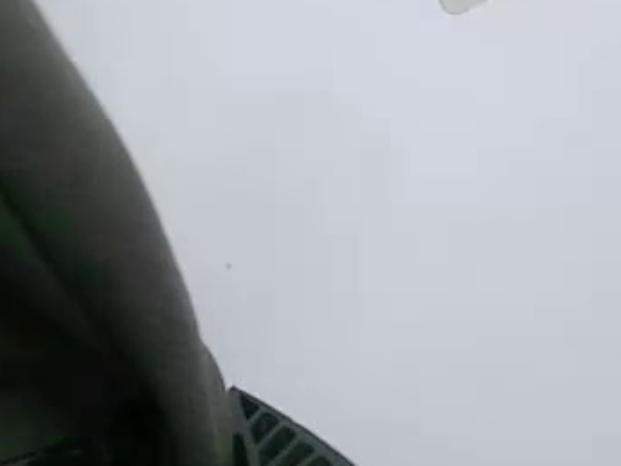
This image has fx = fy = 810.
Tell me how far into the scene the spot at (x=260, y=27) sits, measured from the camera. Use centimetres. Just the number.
48

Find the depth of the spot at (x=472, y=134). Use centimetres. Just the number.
49

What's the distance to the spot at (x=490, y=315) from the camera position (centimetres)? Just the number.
54

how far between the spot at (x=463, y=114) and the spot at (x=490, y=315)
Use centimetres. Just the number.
14

